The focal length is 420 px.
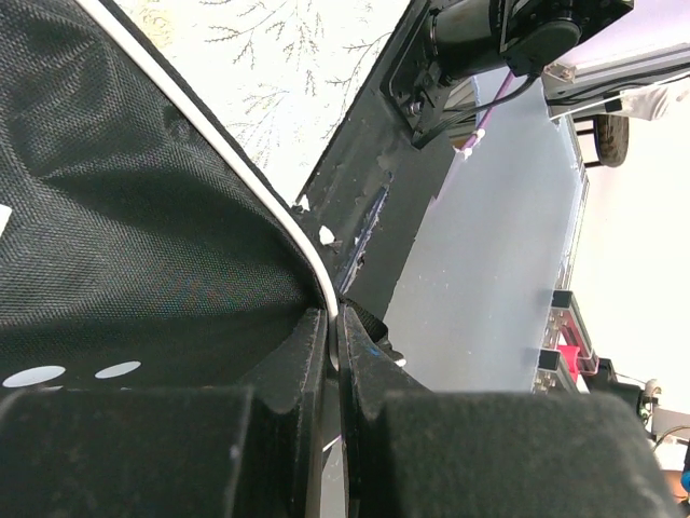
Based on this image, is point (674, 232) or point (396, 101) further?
point (674, 232)

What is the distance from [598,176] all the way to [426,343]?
7.575ft

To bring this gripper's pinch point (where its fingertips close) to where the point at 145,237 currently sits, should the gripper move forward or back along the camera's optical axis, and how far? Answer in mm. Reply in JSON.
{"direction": "forward", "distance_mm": 23}

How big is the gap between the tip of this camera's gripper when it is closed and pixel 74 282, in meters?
0.102

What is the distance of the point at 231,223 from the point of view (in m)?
0.174

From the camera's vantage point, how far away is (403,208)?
35.3cm

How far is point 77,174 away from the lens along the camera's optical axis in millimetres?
158

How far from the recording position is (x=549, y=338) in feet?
2.184

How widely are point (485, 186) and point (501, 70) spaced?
0.496ft

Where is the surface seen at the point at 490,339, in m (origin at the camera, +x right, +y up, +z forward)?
(0.179, -0.089, 0.492)

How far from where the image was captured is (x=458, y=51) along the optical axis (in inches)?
14.08

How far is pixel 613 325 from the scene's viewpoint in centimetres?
198.6

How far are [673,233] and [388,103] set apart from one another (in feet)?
7.278

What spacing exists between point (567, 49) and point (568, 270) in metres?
0.528

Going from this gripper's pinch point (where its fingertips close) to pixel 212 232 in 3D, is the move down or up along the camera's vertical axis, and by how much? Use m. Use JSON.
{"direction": "up", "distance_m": 0.031}

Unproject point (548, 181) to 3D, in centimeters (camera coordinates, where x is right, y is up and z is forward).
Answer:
(32.7, 12.5, 64.9)

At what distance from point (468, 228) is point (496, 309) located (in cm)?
12.1

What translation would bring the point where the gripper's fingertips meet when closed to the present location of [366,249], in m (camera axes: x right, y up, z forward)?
(0.023, 0.028, 0.167)

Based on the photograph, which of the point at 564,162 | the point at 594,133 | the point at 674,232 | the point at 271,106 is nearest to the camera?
the point at 271,106

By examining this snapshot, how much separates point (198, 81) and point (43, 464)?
21.9 centimetres

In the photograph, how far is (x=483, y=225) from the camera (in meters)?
0.474

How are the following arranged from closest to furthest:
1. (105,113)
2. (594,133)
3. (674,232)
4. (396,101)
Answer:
(105,113) → (396,101) → (594,133) → (674,232)

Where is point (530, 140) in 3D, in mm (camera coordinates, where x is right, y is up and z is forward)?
(273, 172, 590)

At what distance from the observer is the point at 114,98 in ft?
0.521

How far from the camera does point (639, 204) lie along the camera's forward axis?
206.6cm

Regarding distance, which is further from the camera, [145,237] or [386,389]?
[145,237]

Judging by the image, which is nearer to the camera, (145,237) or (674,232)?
(145,237)
